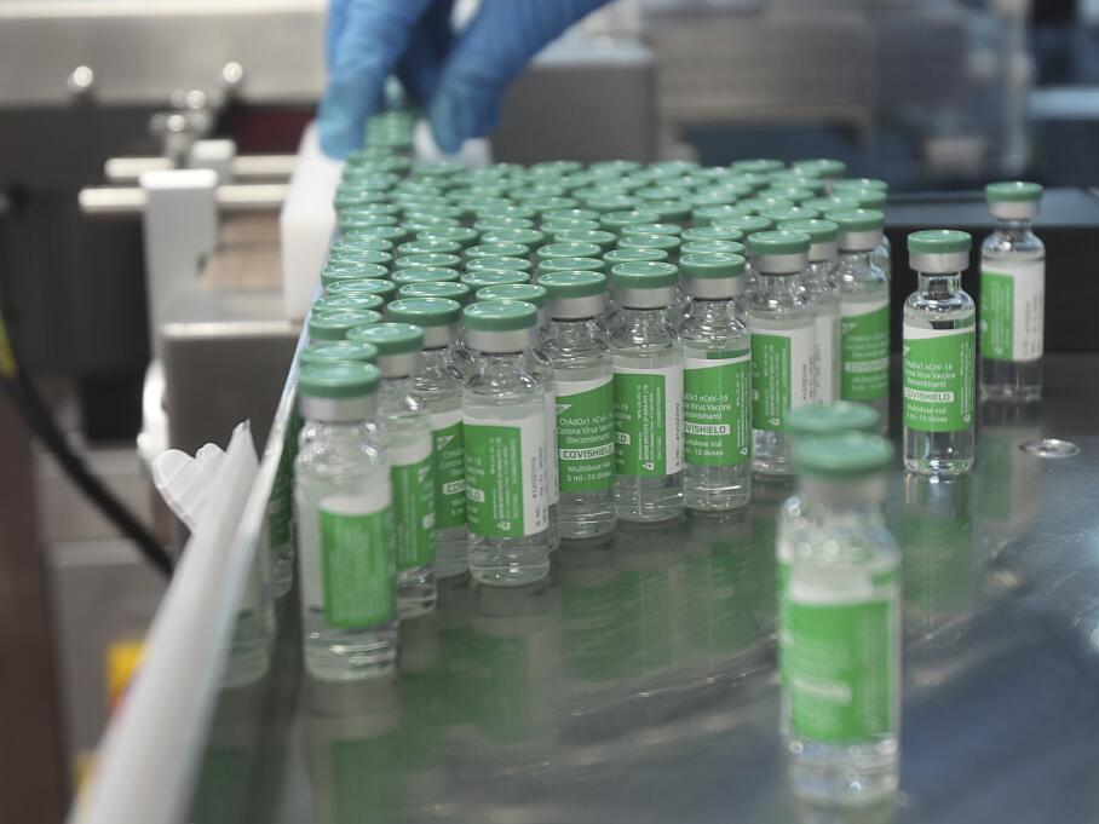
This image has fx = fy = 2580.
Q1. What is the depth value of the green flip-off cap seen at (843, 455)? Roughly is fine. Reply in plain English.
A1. Around 515 mm.

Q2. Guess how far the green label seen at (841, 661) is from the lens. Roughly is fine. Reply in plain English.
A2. Estimated at 508 mm.

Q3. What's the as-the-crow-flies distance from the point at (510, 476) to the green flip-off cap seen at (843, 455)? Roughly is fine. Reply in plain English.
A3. About 128 mm, straight-line.

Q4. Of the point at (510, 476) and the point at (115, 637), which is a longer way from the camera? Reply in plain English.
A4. I'd go with the point at (115, 637).

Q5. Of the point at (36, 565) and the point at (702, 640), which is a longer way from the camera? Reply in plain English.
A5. The point at (36, 565) lies farther out.

